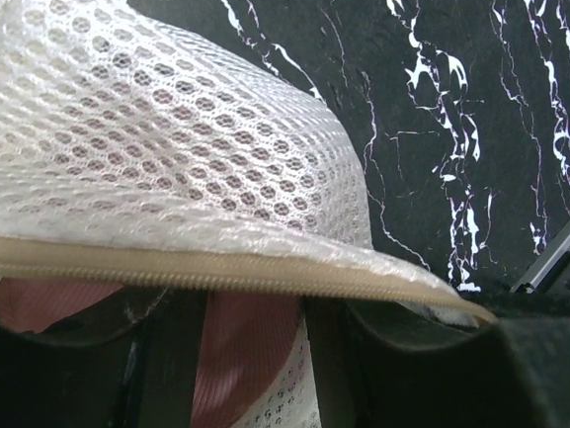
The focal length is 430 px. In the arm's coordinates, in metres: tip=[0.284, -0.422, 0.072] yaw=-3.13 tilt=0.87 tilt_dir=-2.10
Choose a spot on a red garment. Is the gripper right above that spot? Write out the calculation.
Red garment: pixel (250, 326)
Spot straight below the gripper: (190, 218)
Gap right in the image ~ -0.014 m (measured parallel to the ground, though from here the point appears right of the landing spot)
Gap up in the image ~ -0.016 m
Image right, in the arm's axes = (cos(yaw), sin(yaw)) = (cos(-3.13), sin(-3.13)) = (-1.000, -0.012)
Image up, in the arm's axes = (-sin(yaw), cos(yaw)) = (0.012, -1.000)
Move = gap right * image right + gap up * image up = -0.014 * (-1.000, -0.012) + (-0.016) * (0.012, -1.000) = (0.014, 0.016) m
Target = tip + move = (0.284, -0.422) + (0.014, 0.016) = (0.298, -0.406) m
Length of the move = sqrt(0.014**2 + 0.016**2) = 0.021 m
Lined up (within 0.02 m)? 0.021 >= 0.02, so no
